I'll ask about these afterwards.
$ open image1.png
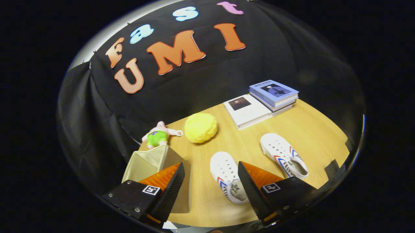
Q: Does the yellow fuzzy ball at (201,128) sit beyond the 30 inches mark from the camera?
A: no
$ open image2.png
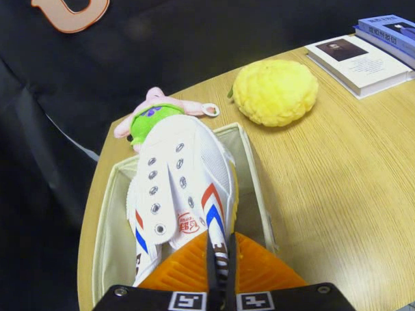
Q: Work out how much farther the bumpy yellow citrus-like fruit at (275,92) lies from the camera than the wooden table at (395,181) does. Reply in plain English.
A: Along the depth axis, the bumpy yellow citrus-like fruit at (275,92) lies beyond the wooden table at (395,181) by 4.3 inches.
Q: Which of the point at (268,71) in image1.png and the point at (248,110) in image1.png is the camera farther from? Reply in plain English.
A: Between the point at (268,71) in image1.png and the point at (248,110) in image1.png, the greater distance from the camera belongs to the point at (268,71) in image1.png.
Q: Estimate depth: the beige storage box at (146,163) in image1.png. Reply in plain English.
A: Looking through the camera, the beige storage box at (146,163) in image1.png is about 14.0 inches away.
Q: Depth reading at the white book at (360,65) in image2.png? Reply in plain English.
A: In camera coordinates, the white book at (360,65) in image2.png has a depth of 15.3 inches.
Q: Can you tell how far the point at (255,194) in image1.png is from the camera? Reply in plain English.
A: From the look of it, the point at (255,194) in image1.png is 2.5 inches from the camera.
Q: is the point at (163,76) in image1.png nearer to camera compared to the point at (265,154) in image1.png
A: no
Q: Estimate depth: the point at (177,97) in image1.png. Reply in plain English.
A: The point at (177,97) in image1.png is at a depth of 29.3 inches.
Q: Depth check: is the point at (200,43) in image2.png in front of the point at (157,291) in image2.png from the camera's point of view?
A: no
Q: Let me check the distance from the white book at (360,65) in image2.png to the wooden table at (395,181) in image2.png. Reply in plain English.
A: The wooden table at (395,181) in image2.png lies at a distance from the white book at (360,65) in image2.png of about 12.8 inches.
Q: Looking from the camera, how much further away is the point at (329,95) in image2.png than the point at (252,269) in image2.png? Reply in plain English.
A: Measured from the camera, the point at (329,95) in image2.png sits behind the point at (252,269) in image2.png by 13.0 inches.
